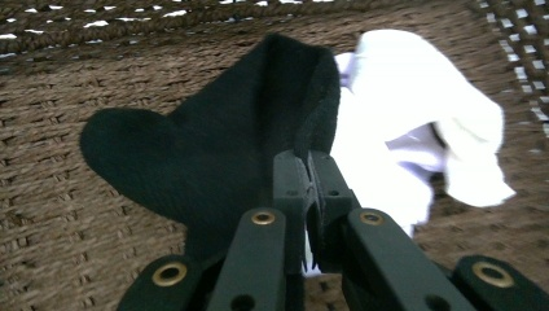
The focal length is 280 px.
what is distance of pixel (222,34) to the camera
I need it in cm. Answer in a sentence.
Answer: Looking through the camera, pixel (222,34) is about 19.3 cm away.
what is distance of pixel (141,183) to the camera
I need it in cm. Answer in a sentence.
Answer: Looking through the camera, pixel (141,183) is about 13.0 cm away.
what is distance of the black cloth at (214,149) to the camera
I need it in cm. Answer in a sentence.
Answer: Looking through the camera, the black cloth at (214,149) is about 15.5 cm away.
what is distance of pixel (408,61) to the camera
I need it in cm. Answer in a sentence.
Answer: Looking through the camera, pixel (408,61) is about 15.4 cm away.
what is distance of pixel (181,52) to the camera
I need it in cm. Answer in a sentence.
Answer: Looking through the camera, pixel (181,52) is about 18.6 cm away.
